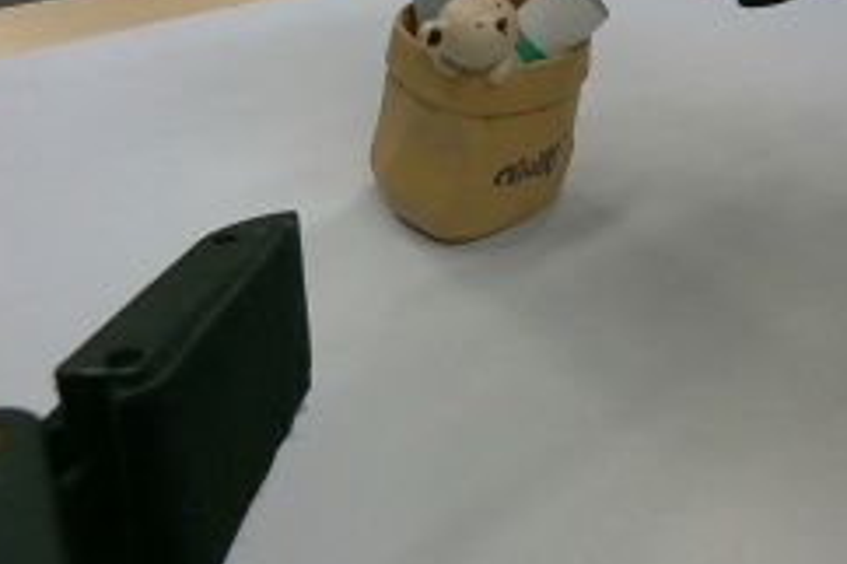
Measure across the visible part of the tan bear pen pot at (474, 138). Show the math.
Physical span ≈ 8.0 cm
Opposite edges: (378, 114), (573, 154)
Apparent span = √((573 − 378)² + (154 − 114)²) = 199 px
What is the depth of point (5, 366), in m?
0.232
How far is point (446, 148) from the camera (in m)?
0.277
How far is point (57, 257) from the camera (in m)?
0.269
